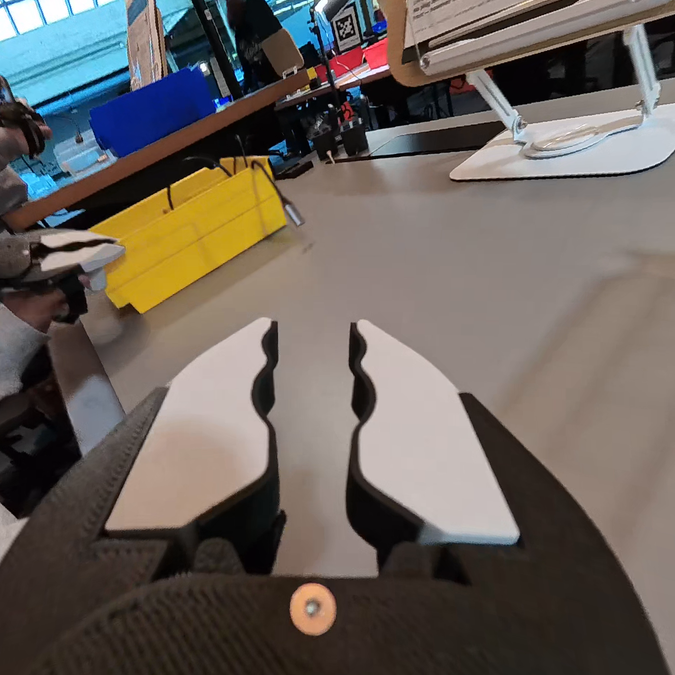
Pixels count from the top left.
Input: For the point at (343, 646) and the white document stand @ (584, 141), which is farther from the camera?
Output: The white document stand @ (584, 141).
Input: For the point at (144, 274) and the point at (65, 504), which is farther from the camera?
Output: The point at (144, 274).
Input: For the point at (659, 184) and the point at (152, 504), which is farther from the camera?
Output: The point at (659, 184).
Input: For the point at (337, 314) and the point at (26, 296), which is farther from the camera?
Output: The point at (26, 296).
